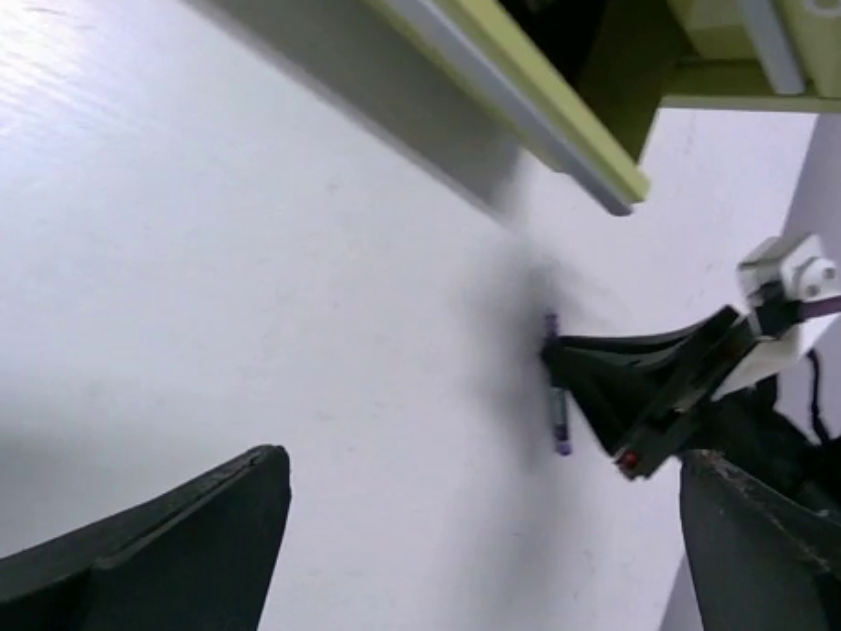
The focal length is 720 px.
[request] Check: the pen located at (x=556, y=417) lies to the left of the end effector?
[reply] No.
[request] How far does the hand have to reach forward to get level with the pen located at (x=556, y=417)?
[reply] Around 20.6 cm to go.
